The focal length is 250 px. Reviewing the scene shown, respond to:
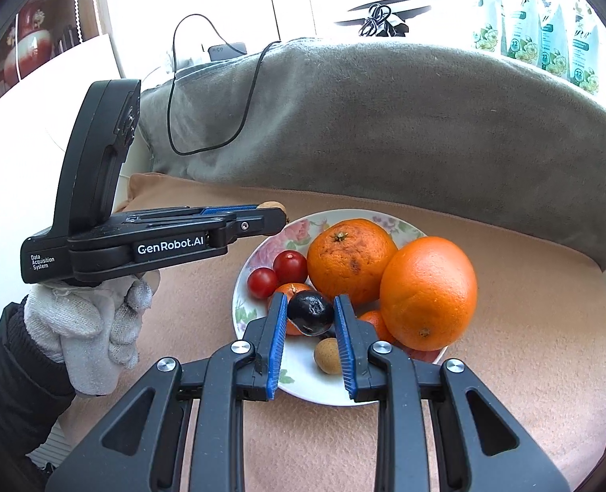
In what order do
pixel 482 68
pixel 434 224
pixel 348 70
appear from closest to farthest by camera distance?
pixel 482 68
pixel 348 70
pixel 434 224

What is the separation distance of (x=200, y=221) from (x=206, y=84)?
0.237 metres

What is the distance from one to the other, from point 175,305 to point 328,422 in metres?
0.192

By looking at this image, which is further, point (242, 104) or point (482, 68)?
point (242, 104)

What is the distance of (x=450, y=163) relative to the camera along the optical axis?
19.0cm

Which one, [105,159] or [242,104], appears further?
[242,104]

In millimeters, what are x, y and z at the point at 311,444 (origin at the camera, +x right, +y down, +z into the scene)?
(5, 137, 128)

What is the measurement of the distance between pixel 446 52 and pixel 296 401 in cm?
29.6

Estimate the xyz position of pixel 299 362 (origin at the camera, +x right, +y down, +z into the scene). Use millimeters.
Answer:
(-3, 83, 161)

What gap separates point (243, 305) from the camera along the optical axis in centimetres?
18.9

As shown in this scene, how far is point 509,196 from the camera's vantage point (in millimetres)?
177

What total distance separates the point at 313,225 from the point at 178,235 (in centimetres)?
15.7

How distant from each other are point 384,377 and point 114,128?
153 mm

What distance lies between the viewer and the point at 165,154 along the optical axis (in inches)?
16.04

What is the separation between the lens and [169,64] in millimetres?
264

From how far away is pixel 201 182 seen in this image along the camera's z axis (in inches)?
15.17

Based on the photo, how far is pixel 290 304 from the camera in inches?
4.56

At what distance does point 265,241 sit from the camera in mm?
230

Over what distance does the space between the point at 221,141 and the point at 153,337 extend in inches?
10.25

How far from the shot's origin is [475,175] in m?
0.184

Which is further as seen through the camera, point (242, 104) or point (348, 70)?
point (242, 104)

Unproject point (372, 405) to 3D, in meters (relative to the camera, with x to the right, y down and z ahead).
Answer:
(0.048, 0.112, 0.141)

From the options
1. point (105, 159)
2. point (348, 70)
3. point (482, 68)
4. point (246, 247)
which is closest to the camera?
point (105, 159)
